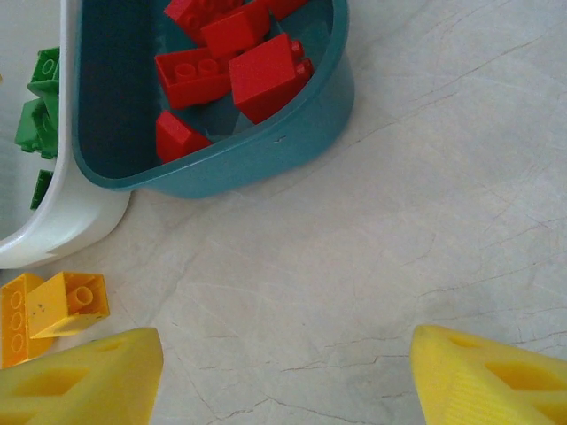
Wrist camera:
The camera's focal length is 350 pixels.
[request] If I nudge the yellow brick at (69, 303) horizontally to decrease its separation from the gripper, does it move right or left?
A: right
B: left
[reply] A: right
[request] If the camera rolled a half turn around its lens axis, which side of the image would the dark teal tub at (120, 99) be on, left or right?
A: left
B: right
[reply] B: right
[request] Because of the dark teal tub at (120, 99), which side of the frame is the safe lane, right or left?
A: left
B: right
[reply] B: right
